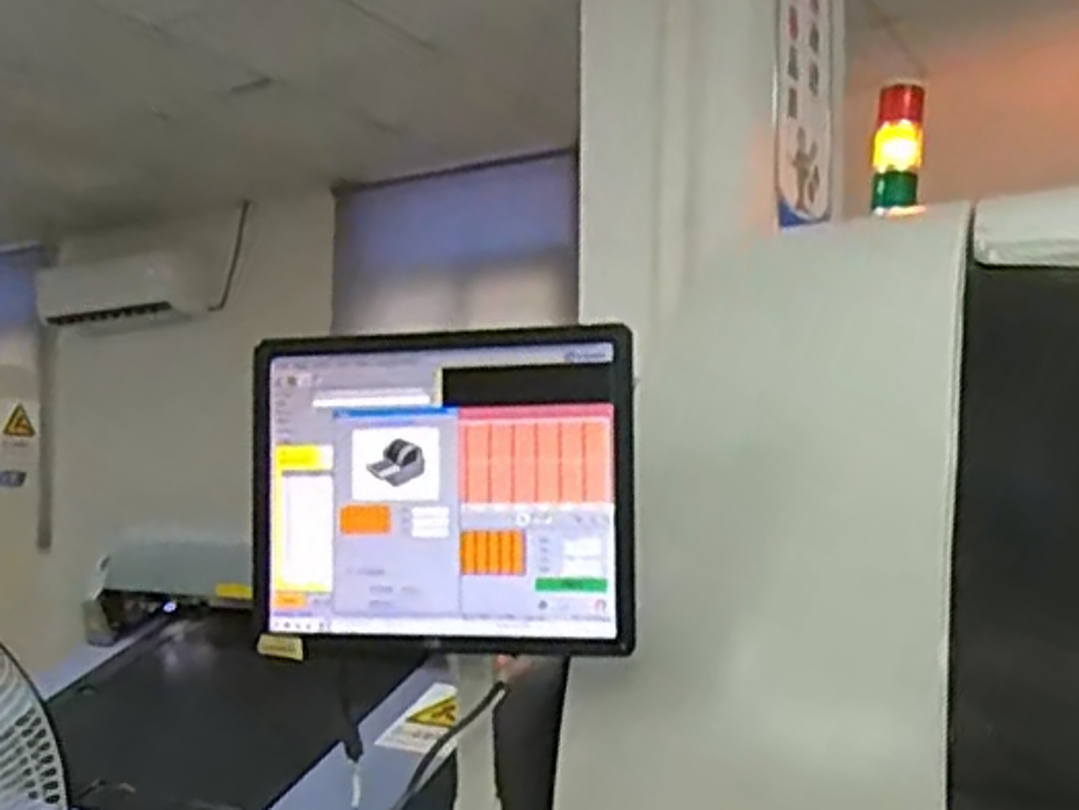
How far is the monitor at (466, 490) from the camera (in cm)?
112.9
